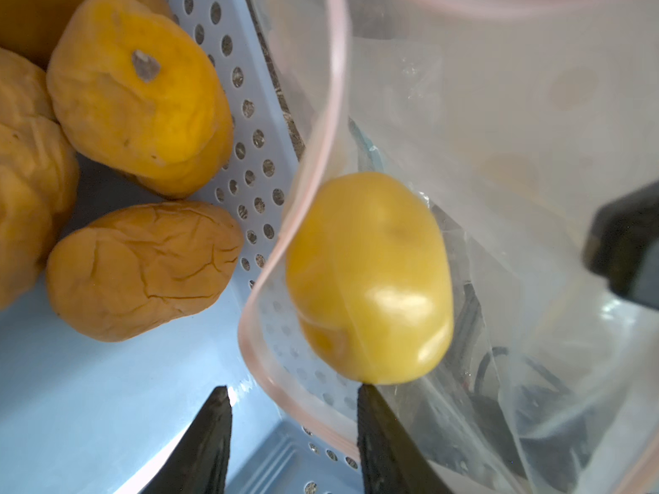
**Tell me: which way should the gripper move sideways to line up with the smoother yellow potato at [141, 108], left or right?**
left

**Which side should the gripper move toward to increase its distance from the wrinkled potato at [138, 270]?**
right

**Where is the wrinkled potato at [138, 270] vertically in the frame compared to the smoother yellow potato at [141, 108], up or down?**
down

